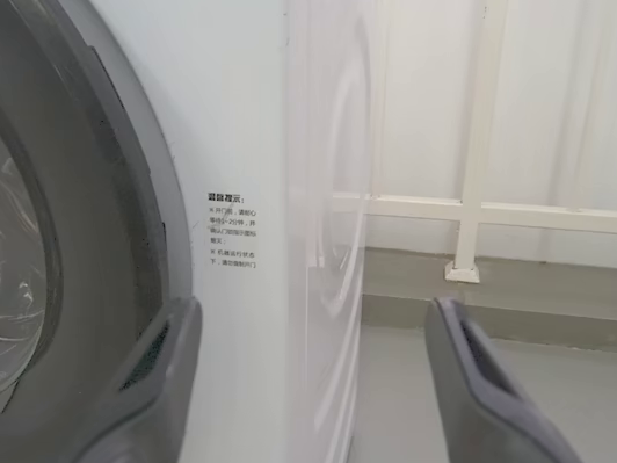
From the viewpoint of this photo, point <73, 239> is 13 inches away.
The z-distance from the camera to point <581, 163> is 45 inches.
Point <278, 102> and point <116, 35> are 4 inches apart.
Point <202, 432> appears at a camera distance of 16 inches.
Looking through the camera, point <278, 102> is about 12 inches away.
Point <481, 77> lies at roughly 41 inches from the camera.
The distance between the camera and point <80, 150> comes out to 12 inches.
Measured from the camera, point <116, 35> is 12 inches away.
